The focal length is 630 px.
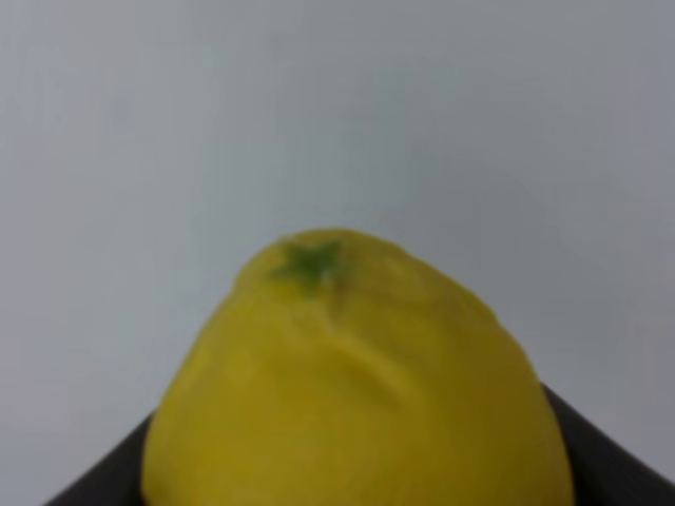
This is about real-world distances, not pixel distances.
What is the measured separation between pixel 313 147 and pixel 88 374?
4.65 inches

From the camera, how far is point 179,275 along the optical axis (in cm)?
22.8

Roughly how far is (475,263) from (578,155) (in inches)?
1.96

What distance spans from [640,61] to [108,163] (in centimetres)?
18.0

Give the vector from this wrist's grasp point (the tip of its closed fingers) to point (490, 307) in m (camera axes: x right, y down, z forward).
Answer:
(0.051, -0.013, 0.109)

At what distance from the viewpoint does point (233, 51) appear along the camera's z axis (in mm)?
210

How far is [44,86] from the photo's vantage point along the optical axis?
213mm

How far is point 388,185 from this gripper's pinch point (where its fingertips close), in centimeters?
11.6

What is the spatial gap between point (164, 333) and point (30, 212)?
2.45 inches

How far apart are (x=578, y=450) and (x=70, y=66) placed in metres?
0.191

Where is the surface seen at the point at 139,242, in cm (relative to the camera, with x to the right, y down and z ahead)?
(-6.9, -0.5, 22.5)

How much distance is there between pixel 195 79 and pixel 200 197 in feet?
0.129

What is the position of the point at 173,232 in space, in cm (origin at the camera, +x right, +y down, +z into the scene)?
(-5.7, -0.9, 22.4)

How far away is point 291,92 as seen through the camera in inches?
8.37

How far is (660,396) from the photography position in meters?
0.236

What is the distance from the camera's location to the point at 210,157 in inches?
8.59

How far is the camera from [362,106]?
0.213m

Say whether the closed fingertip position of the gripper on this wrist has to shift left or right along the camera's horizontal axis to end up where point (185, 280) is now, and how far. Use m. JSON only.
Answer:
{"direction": "left", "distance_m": 0.059}

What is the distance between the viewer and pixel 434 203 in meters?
0.221

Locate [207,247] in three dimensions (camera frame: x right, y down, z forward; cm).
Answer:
(-4.6, -0.4, 22.5)

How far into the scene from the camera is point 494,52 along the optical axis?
0.686 ft
